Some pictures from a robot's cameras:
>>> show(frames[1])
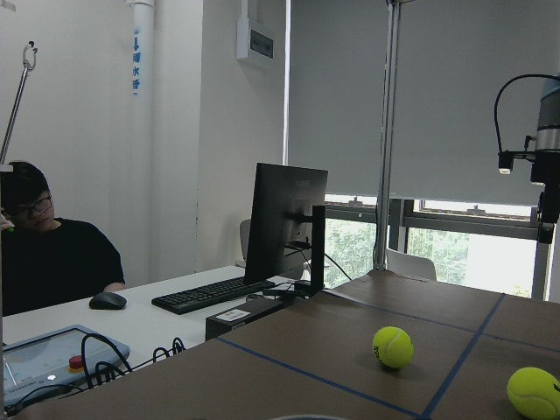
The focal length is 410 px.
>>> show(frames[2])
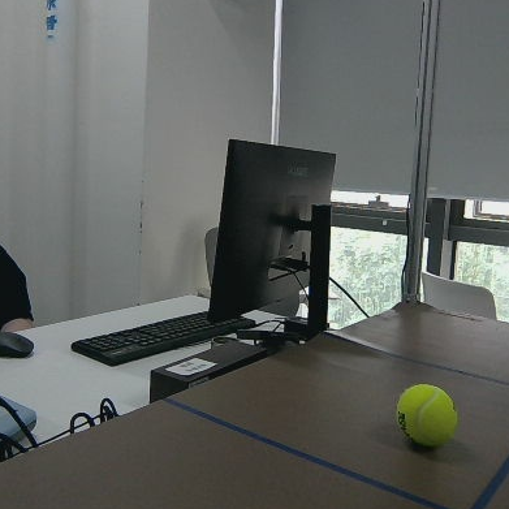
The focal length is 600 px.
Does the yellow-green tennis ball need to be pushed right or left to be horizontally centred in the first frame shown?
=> left
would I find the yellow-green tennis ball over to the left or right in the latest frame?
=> right
